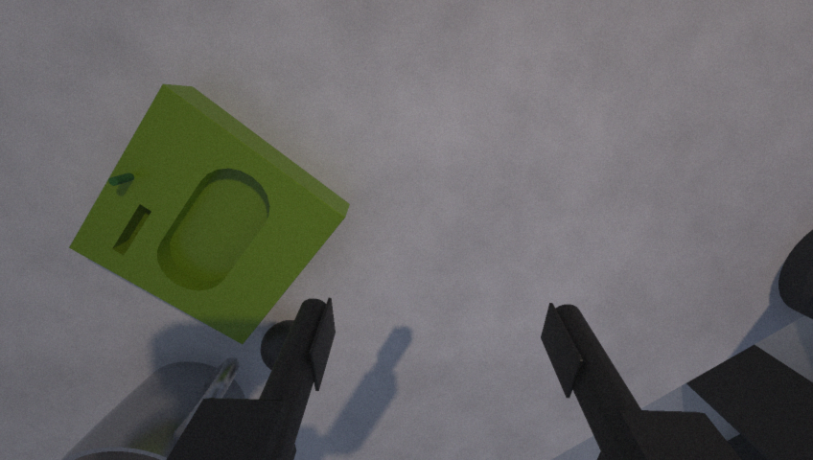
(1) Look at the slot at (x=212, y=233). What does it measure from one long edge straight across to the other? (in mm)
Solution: roughly 41 millimeters
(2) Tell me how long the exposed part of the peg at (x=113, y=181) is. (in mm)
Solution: roughly 13 millimeters
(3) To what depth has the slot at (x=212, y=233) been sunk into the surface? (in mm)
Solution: roughly 13 millimeters
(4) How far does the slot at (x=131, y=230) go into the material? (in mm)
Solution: roughly 13 millimeters
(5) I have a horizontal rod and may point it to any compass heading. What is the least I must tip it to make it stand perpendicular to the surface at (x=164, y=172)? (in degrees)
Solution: roughly 90 deg
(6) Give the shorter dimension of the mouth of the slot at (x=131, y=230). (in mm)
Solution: roughly 7 millimeters
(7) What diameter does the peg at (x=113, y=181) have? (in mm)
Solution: roughly 4 millimeters
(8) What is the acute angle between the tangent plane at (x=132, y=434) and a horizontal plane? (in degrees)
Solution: roughly 87 deg
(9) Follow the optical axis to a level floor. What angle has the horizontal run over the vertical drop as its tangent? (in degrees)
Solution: roughly 20 deg
